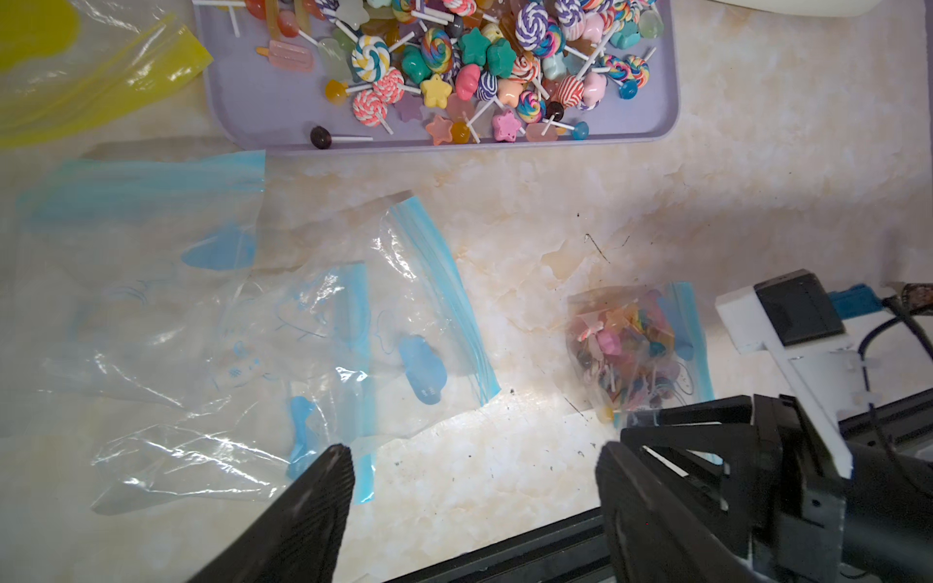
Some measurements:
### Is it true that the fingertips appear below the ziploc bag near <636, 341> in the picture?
Yes.

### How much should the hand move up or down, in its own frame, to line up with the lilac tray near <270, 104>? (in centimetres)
Up: 9cm.

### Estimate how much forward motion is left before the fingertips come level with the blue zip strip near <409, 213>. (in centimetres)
18cm.

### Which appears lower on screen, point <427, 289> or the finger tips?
The finger tips.

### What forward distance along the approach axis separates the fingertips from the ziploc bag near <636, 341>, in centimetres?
18cm.

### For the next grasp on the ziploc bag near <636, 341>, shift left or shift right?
Right.

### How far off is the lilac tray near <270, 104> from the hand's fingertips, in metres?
0.25m.

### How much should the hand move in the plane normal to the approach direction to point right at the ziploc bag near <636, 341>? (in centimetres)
Right: 16cm / down: 9cm.

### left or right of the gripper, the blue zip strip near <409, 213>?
Left.

